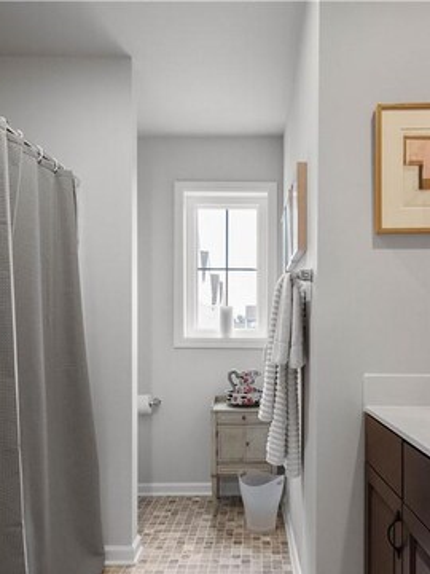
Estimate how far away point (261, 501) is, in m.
2.711
